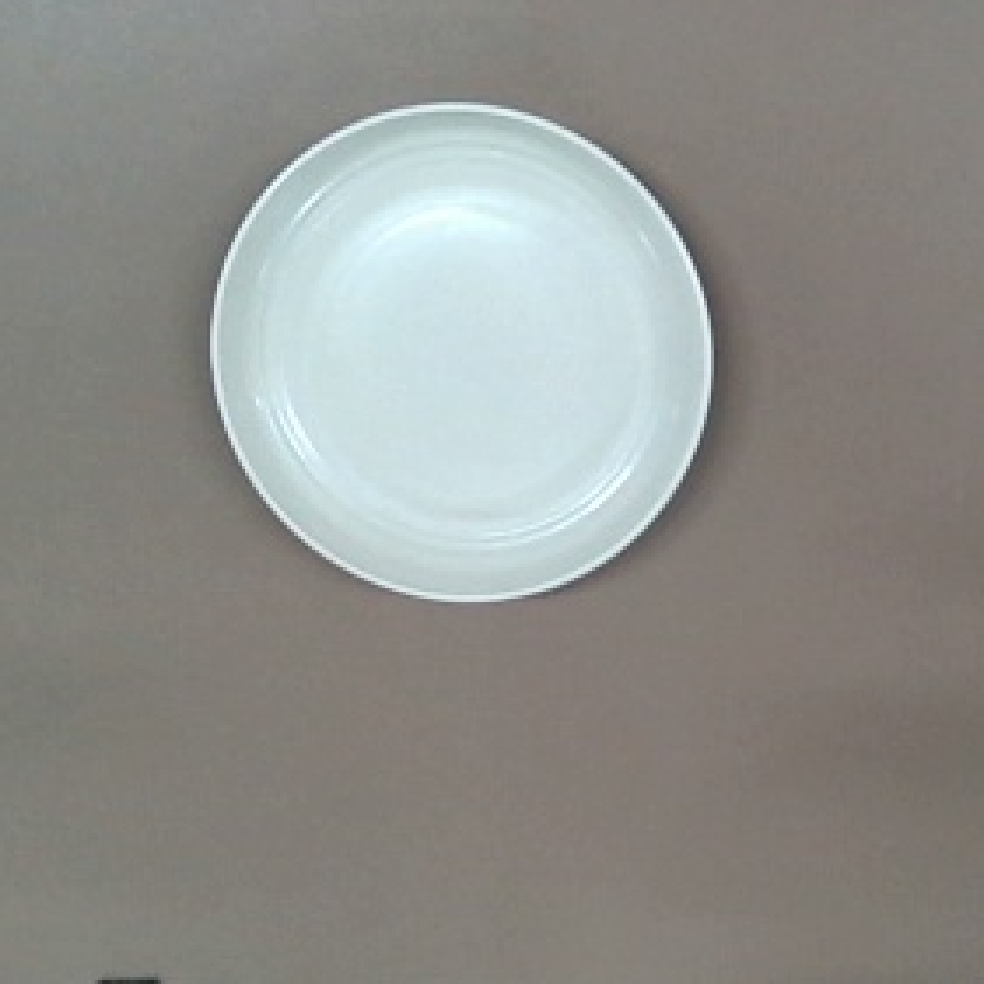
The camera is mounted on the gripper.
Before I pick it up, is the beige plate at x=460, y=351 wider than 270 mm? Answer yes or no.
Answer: No
